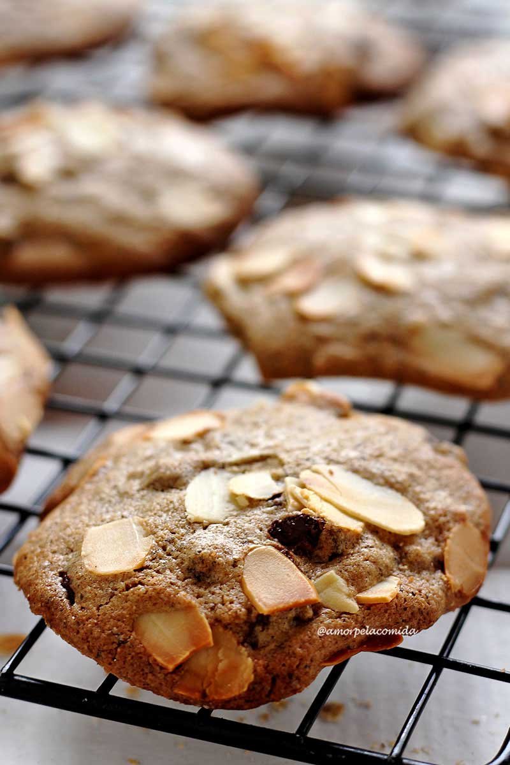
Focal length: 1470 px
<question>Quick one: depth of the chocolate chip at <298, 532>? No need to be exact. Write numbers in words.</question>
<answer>nine inches</answer>
